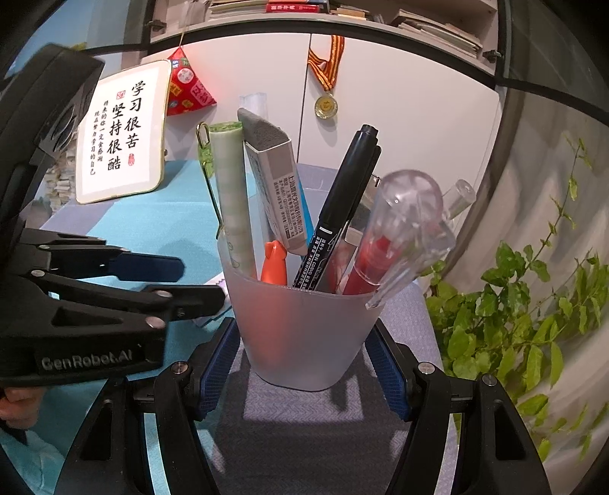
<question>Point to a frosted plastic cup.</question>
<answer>(305,355)</answer>
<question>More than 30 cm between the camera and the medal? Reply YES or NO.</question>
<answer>YES</answer>
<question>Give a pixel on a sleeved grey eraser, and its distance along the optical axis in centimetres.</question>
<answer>(274,179), 7.1 cm</answer>
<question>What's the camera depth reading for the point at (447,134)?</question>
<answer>45.6 cm</answer>
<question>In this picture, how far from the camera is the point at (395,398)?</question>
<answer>7.1 cm</answer>
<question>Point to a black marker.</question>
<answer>(341,205)</answer>
